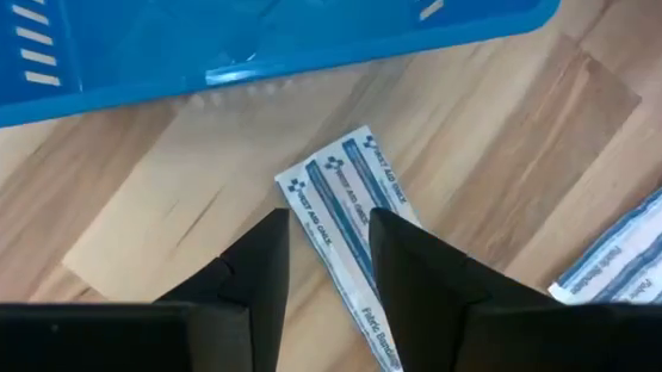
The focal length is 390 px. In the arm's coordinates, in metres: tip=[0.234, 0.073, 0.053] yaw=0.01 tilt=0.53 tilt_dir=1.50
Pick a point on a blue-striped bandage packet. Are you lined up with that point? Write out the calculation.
Blue-striped bandage packet: pixel (345, 186)
Where the gripper would land: (320, 228)
Error right in the image ≈ 0.009 m
Error up in the image ≈ 0.016 m
Image right, in the arm's axes = (cos(yaw), sin(yaw)) = (cos(0.01), sin(0.01)) = (1.000, 0.010)
Image up, in the arm's axes = (-sin(yaw), cos(yaw)) = (-0.010, 1.000)
Move = error right × image right + error up × image up = 0.009 × (1.000, 0.010) + 0.016 × (-0.010, 1.000) = (0.009, 0.016) m
Target = tip + move = (0.234, 0.073) + (0.009, 0.016) = (0.243, 0.089) m
Length of the move = √(0.009² + 0.016²) = 0.018 m
Lined up (within 0.02 m)? 0.018 < 0.02, so yes
